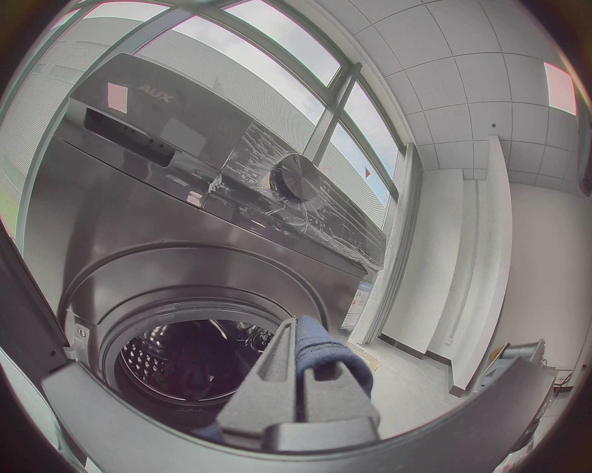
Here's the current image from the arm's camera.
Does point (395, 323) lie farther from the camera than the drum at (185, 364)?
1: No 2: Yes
2

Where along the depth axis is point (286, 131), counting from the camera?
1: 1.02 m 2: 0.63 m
1

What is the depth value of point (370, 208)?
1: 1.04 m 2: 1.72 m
2

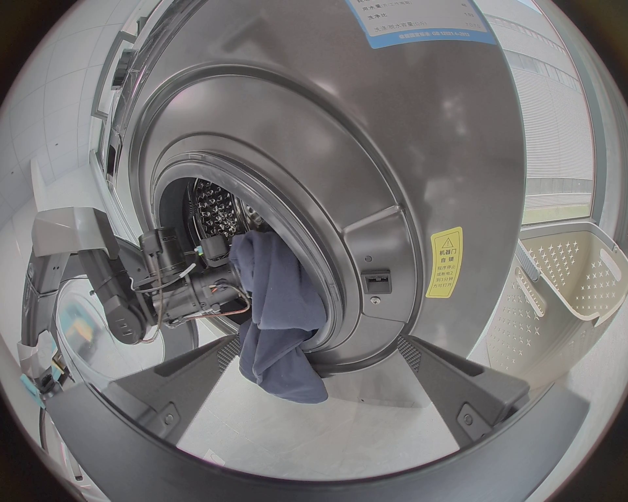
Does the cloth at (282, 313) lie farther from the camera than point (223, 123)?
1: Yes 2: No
1

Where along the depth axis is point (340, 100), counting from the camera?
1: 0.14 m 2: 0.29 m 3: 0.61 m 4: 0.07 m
4

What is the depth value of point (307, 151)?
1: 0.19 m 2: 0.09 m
2

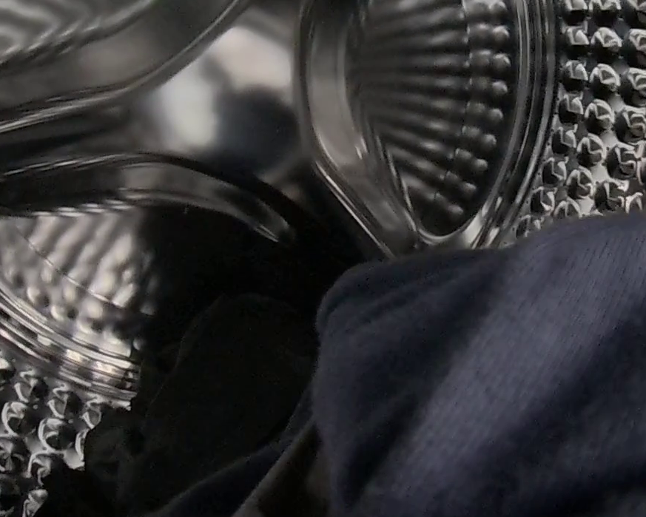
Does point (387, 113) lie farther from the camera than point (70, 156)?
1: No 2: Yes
2

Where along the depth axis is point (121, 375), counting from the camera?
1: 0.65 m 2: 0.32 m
2

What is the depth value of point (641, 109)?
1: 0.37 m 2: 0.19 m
2

